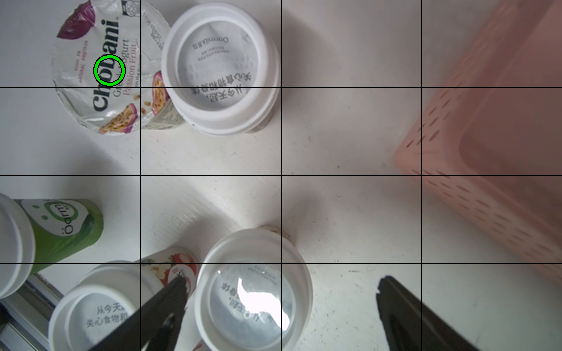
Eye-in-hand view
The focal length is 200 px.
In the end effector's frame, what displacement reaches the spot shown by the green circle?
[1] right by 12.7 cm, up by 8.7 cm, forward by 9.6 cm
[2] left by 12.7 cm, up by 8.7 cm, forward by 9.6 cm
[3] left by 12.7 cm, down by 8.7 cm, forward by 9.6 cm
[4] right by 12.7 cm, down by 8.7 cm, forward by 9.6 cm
2
